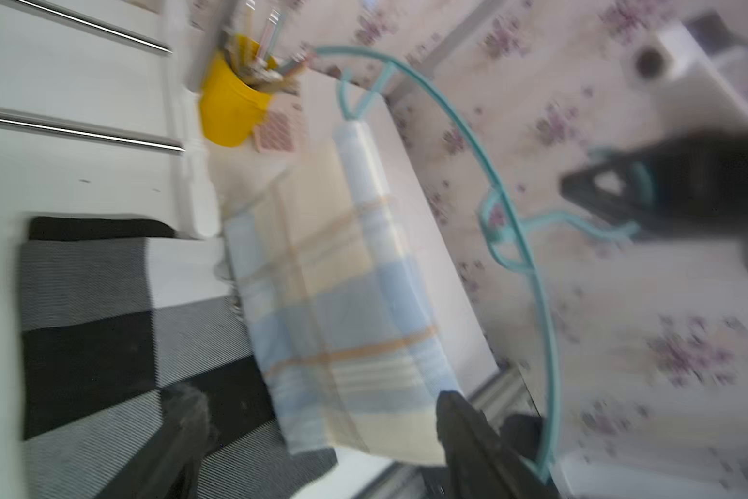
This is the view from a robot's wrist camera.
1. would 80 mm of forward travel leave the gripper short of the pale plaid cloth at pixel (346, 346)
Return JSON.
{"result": true}
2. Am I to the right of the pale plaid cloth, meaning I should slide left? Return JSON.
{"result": false}
